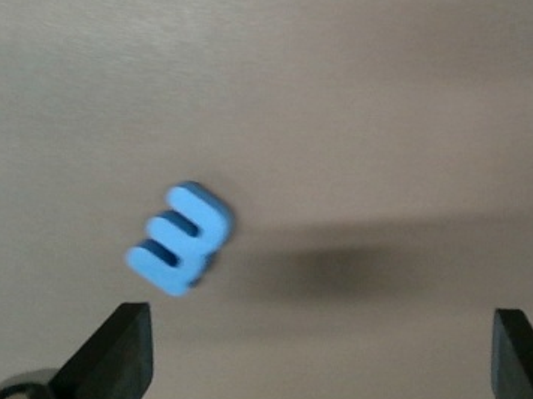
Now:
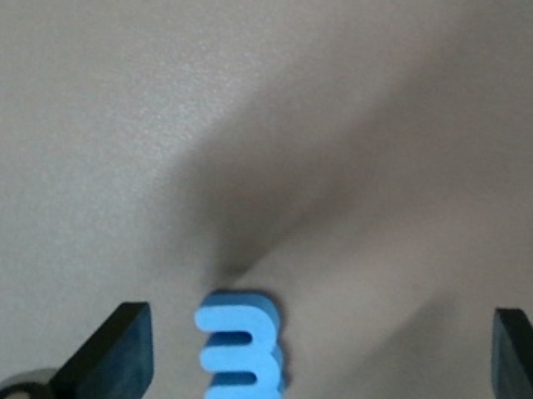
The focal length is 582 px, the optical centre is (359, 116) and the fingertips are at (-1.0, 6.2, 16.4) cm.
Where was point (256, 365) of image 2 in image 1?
[187, 255]
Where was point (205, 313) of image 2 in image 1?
[178, 192]
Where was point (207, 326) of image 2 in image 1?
[173, 203]
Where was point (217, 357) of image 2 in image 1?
[162, 229]
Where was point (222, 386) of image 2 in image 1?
[148, 252]
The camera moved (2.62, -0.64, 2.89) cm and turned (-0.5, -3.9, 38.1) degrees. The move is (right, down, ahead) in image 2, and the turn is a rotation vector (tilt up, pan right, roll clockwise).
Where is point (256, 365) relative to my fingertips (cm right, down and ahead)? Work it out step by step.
Same point in image 1: (187, 255)
Lens distortion: small
With the camera's turn undone = (187, 255) rotated by (0.5, 3.9, -38.1) degrees = (345, 311)
Disparity in x = 345 − 256 = 89 px
Pixels from centre = 345 − 359 = -14 px
Depth = (focal length × move right − pixels from centre × move ahead) ÷ disparity = (582 × 2.62 − (-14) × 2.89) ÷ 89 = (1524.84 − (-40.46)) ÷ 89 = 1565.3 ÷ 89 = 17.6 cm
Right of the camera = (x − centre x) × depth ÷ focal length = (256 − 359) × 17.6 ÷ 582 = -3.1 cm
Down from the camera = (y − centre y) × depth ÷ focal length = (365 − 116) × 17.6 ÷ 582 = 7.5 cm
Offset = (right, down, depth) − fingertips = (-3.1, 7.5, 17.6) − (-1.0, 6.2, 16.4) = (-2.1, 1.3, 1.2) cm
If I closed now, would that point be between the fingertips? maybe
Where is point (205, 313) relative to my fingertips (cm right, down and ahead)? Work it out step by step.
Same point in image 1: (178, 192)
Lens distortion: small
With the camera's turn undone = (178, 192) rotated by (0.5, 3.9, -38.1) degrees = (300, 267)
Disparity in x = 300 − 205 = 95 px
Pixels from centre = 300 − 359 = -59 px
Depth = (focal length × move right − pixels from centre × move ahead) ÷ disparity = (582 × 2.62 − (-59) × 2.89) ÷ 95 = (1524.84 − (-170.51)) ÷ 95 = 1695.35 ÷ 95 = 17.8 cm
Right of the camera = (x − centre x) × depth ÷ focal length = (205 − 359) × 17.8 ÷ 582 = -4.7 cm
Down from the camera = (y − centre y) × depth ÷ focal length = (313 − 116) × 17.8 ÷ 582 = 6.0 cm
Offset = (right, down, depth) − fingertips = (-4.7, 6.0, 17.8) − (-1.0, 6.2, 16.4) = (-3.7, -0.2, 1.4) cm
If I closed now, would that point be between the fingertips? maybe
